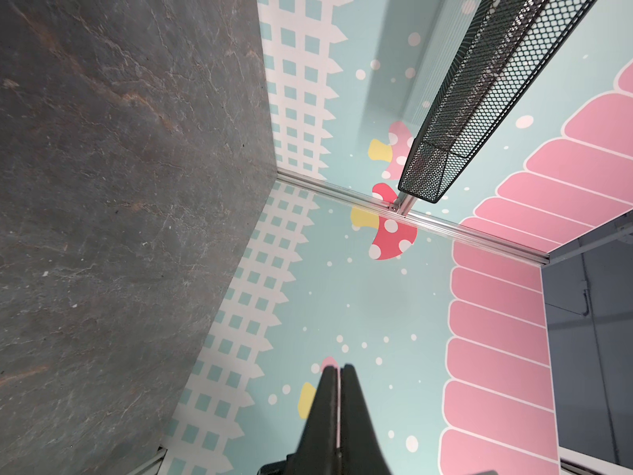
The estimated depth of the spot at 133,349 from the camera is 0.411 meters.
In this image, the depth of the spot at 357,47 is roughly 0.500 meters.
Measured from the camera, the spot at 495,343 is 0.738 meters away.
From the lens, the spot at 478,300 is about 0.787 meters away.
